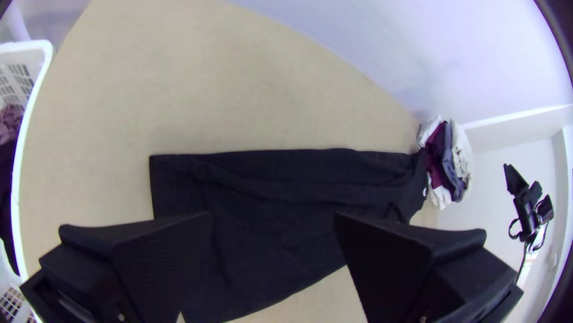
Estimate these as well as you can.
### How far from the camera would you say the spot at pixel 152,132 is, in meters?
0.195 m

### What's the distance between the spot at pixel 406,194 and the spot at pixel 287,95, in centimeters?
37.0 cm

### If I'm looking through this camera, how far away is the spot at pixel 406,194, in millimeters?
419 mm

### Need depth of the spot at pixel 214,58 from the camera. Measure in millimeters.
243 mm

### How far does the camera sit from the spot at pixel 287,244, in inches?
10.2 in

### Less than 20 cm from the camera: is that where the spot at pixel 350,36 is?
no

